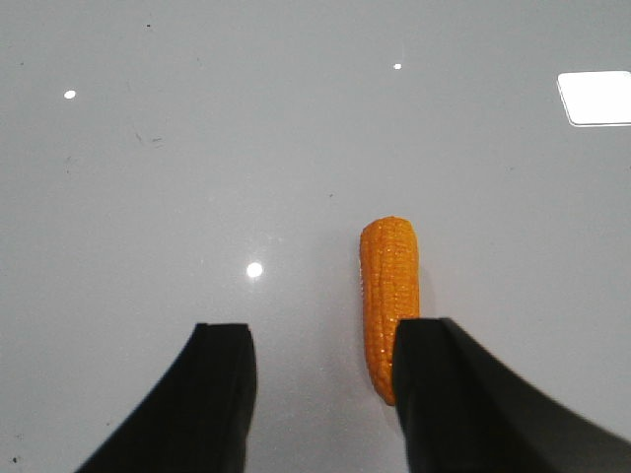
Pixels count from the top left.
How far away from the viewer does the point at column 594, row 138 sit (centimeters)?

It's 44.2 cm away.

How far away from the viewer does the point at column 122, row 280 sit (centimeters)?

It's 41.0 cm away.

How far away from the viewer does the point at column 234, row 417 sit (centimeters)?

It's 9.1 cm away.

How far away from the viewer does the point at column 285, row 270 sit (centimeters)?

It's 39.9 cm away.

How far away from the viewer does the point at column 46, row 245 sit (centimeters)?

It's 44.0 cm away.

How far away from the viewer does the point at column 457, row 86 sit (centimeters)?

It's 50.1 cm away.

